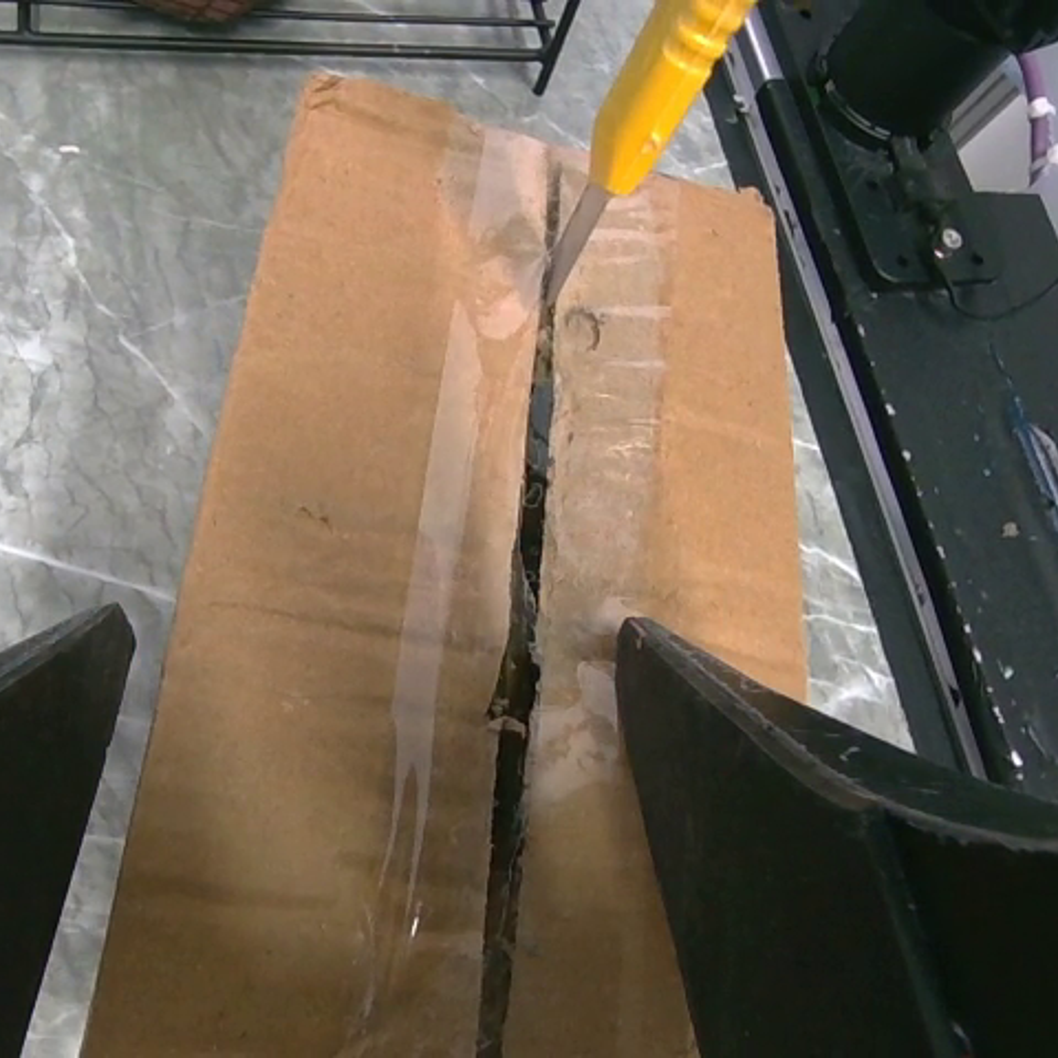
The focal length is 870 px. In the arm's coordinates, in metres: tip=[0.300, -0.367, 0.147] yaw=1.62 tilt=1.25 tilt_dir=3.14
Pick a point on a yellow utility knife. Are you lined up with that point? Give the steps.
Yellow utility knife: pixel (682, 42)
Where the gripper would land, going straight down: (368, 636)
Gap right in the image ≈ 0.036 m
Gap up in the image ≈ 0.071 m
Image right, in the arm's axes = (cos(yaw), sin(yaw)) = (cos(1.62), sin(1.62)) = (-0.049, 0.999)
Image up, in the arm's axes = (-sin(yaw), cos(yaw)) = (-0.999, -0.049)
Move = gap right × image right + gap up × image up = 0.036 × (-0.049, 0.999) + 0.071 × (-0.999, -0.049) = (-0.073, 0.032) m
Goal = tip + move = (0.300, -0.367) + (-0.073, 0.032) = (0.227, -0.335) m
Length of the move = √((-0.073)² + 0.032²) = 0.080 m
Lined up (within 0.02 m)? 0.080 ≥ 0.02, so no
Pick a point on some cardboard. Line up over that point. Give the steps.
Cardboard: pixel (300, 909)
Where the gripper would land, going straight down: (368, 636)
Gap right in the image ≈ -0.010 m
Gap up in the image ≈ -0.044 m
Image right, in the arm's axes = (cos(yaw), sin(yaw)) = (cos(1.62), sin(1.62)) = (-0.049, 0.999)
Image up, in the arm's axes = (-sin(yaw), cos(yaw)) = (-0.999, -0.049)
Move = gap right × image right + gap up × image up = -0.010 × (-0.049, 0.999) + (-0.044) × (-0.999, -0.049) = (0.044, -0.008) m
Goal = tip + move = (0.300, -0.367) + (0.044, -0.008) = (0.344, -0.375) m
Length of the move = √(0.044² + (-0.008)²) = 0.045 m
Lined up before moving (within 0.02 m)? 0.045 ≥ 0.02, so no
